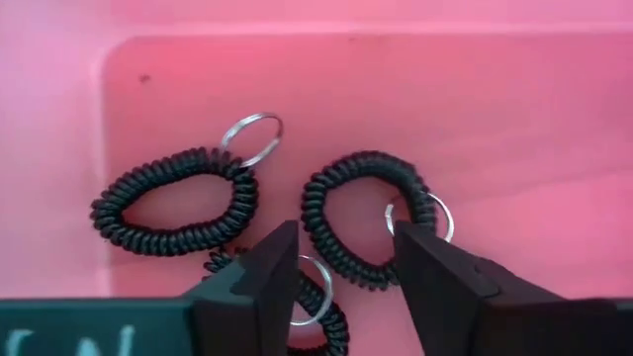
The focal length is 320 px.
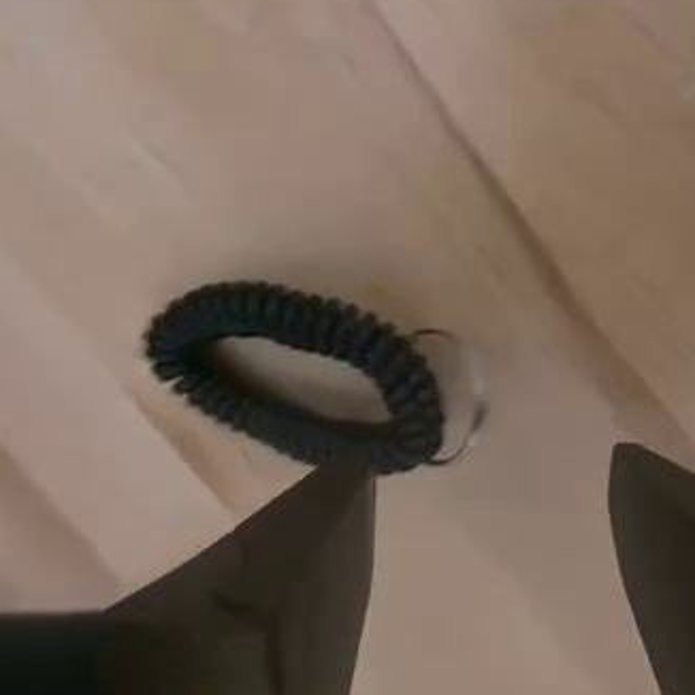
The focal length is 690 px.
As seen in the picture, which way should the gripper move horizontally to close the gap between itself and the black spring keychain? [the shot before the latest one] left
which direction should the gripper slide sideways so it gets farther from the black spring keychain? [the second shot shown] right
